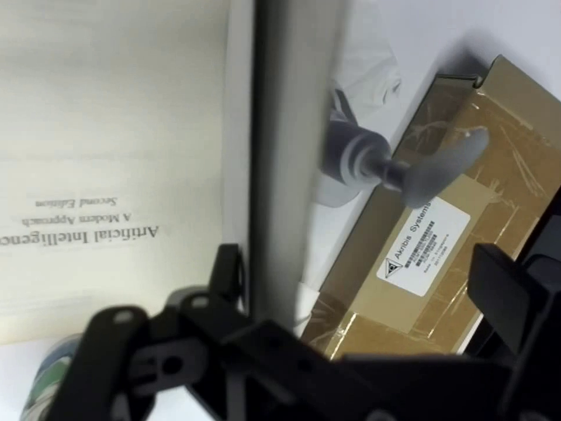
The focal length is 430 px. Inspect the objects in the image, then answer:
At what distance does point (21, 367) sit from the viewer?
27.6 cm

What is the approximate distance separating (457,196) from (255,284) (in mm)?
249

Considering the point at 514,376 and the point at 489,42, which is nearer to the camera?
the point at 514,376

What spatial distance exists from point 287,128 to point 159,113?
0.144 m

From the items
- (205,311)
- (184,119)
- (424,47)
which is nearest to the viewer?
(205,311)

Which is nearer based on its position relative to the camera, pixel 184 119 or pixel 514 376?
pixel 514 376

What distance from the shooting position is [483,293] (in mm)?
150

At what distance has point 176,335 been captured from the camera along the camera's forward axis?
0.111 meters

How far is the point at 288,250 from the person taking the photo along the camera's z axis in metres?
0.137

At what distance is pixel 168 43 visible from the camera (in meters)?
0.237

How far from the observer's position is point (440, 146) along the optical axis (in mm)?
333

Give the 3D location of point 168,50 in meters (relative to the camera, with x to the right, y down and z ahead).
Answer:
(-0.063, -0.089, 0.238)

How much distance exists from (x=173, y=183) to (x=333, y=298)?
0.584ft

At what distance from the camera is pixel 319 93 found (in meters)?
0.122

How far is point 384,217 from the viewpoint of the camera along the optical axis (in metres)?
0.353

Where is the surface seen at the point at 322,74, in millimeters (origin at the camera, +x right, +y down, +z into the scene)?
(12, -38, 121)

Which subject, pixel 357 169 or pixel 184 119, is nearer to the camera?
pixel 357 169

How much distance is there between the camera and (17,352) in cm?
27.1

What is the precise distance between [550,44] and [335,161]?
0.330 metres

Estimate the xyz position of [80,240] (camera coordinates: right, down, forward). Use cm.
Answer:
(-12.0, 1.8, 25.5)

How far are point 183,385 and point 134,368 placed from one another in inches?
0.88

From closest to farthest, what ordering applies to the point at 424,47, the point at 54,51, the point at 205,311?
the point at 205,311 → the point at 54,51 → the point at 424,47

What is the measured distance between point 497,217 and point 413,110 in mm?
114
